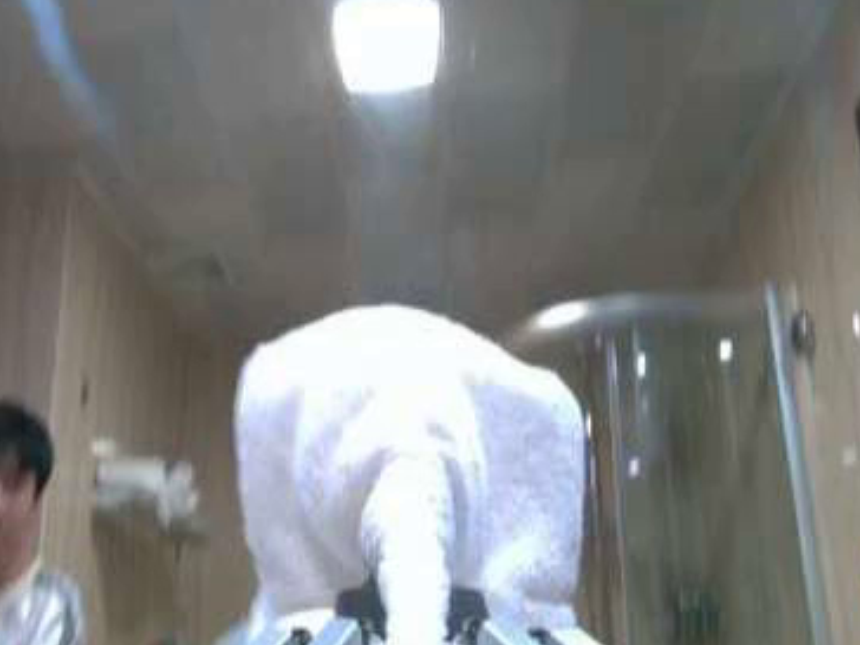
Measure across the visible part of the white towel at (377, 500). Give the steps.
Physical size: about 9.9 cm
Edges: (242, 500), (580, 500)
Size in pixels = 580 - 242 = 338 px
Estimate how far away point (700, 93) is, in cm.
195.0
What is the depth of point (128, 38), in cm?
172.1
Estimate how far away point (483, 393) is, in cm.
21.3
